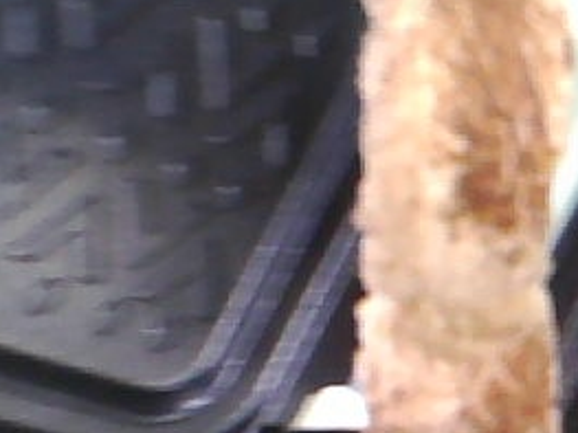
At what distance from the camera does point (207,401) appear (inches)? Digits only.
9.0
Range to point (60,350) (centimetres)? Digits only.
21.6
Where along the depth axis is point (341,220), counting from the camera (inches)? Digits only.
8.8
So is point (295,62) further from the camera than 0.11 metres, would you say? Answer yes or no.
yes
